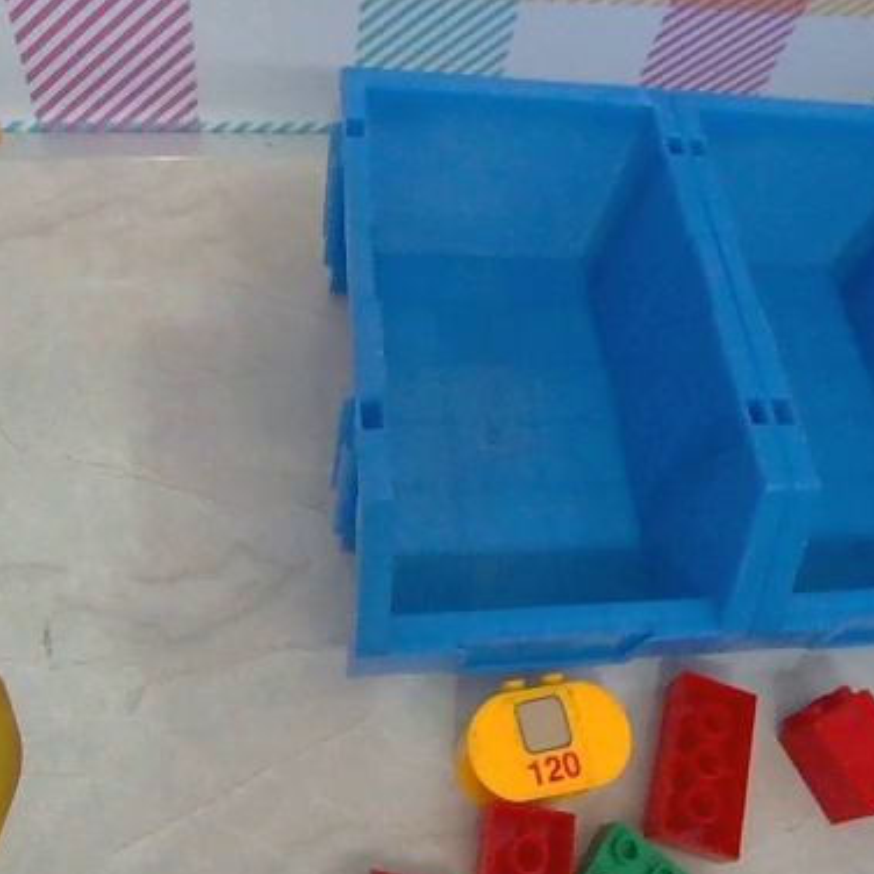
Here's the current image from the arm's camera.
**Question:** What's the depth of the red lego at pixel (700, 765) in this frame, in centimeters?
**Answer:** About 36 centimeters

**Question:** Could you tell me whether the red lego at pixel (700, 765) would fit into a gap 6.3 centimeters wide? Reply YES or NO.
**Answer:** YES

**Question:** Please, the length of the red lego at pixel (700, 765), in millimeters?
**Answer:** About 64 millimeters

